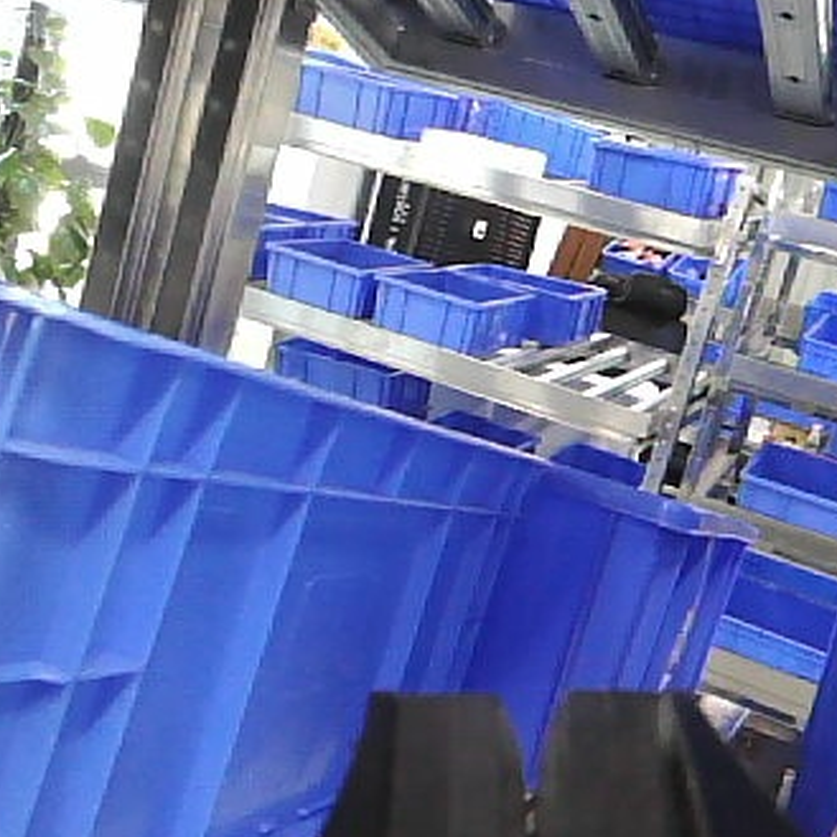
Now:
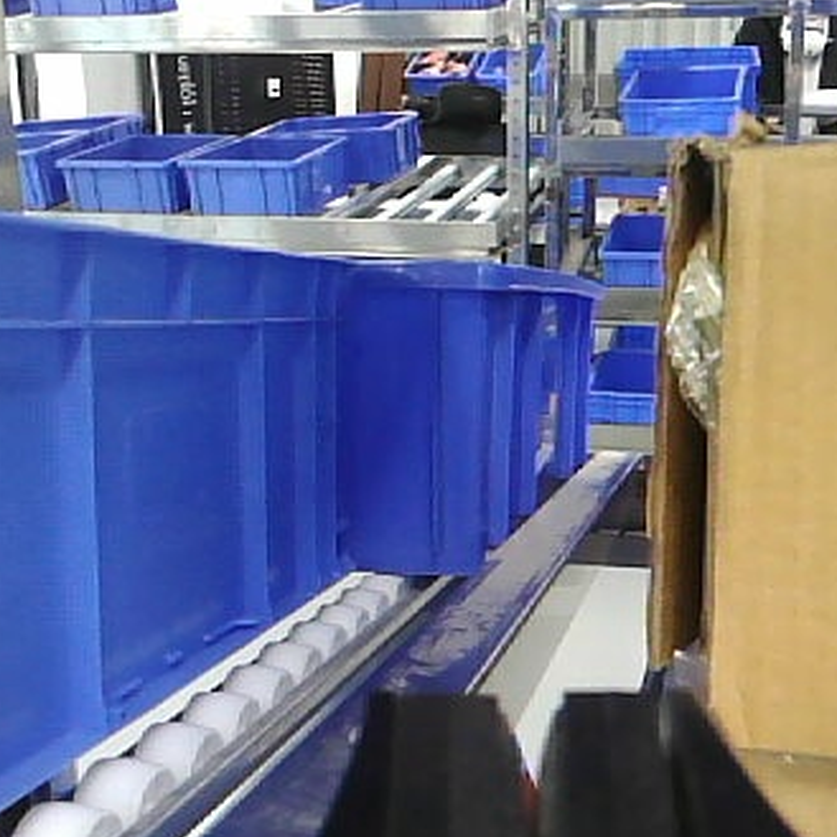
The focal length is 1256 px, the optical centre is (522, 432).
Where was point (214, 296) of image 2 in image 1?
[422, 479]
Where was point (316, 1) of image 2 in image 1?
[547, 168]
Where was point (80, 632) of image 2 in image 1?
[198, 791]
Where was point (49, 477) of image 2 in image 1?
[225, 630]
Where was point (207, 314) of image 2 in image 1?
[411, 495]
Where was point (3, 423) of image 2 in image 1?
[206, 572]
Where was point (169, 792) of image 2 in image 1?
out of view
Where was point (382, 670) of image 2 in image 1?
out of view
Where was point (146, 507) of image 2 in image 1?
[295, 673]
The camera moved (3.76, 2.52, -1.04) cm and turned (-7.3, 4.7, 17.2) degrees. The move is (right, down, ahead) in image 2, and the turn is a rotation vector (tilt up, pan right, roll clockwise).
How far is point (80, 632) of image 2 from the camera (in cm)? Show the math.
Same point in image 1: (198, 791)
Lens distortion: small
Corrected for the turn = (198, 791) rotated by (7.3, -4.7, -17.2) degrees = (196, 724)
Parallax in x = 196 - 80 = 116 px
Pixels from centre = 196 - 522 = -326 px
Depth = (focal length * move right - pixels from centre * move ahead) / parallax = (1256 * 3.76 - (-326) * (-1.04)) / 116 = (4722.56 - 339.04) / 116 = 4383.52 / 116 = 37.8 cm
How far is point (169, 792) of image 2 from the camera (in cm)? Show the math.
Same point in image 1: out of view, so can't triangulate
Depth ~ 41.0 cm
